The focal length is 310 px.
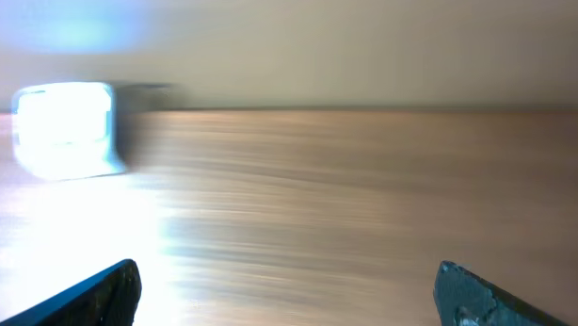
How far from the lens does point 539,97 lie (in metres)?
0.462

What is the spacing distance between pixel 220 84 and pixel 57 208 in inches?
12.40

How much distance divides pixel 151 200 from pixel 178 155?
0.079m

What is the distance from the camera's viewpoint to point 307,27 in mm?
374

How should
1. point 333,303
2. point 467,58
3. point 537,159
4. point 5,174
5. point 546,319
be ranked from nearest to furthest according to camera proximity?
point 546,319, point 333,303, point 467,58, point 537,159, point 5,174

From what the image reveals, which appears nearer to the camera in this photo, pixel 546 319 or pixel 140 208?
pixel 546 319

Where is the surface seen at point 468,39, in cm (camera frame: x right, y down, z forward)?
(22.2, -15.3, 37.5)

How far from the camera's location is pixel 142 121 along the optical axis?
20.27 inches

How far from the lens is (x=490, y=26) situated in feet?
1.171

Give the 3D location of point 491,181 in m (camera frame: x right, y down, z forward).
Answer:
(0.284, 0.026, 0.425)

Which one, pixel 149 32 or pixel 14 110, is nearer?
pixel 149 32

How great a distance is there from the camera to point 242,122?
1.628 ft

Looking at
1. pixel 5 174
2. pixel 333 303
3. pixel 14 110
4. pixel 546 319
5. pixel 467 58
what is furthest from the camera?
pixel 14 110

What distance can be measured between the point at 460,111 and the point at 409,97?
8.0 cm

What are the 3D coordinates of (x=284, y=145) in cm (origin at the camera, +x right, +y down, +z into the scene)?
(-0.6, -2.7, 47.3)

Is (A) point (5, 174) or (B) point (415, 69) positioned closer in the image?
(B) point (415, 69)

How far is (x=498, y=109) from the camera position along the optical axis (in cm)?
47.2

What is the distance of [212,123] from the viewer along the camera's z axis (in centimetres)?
50.0

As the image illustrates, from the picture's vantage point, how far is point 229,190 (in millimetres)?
451

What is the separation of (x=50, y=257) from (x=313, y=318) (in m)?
0.383

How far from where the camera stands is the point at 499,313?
67mm

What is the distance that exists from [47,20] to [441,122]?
560 millimetres

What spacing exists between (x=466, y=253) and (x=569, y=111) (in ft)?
0.934
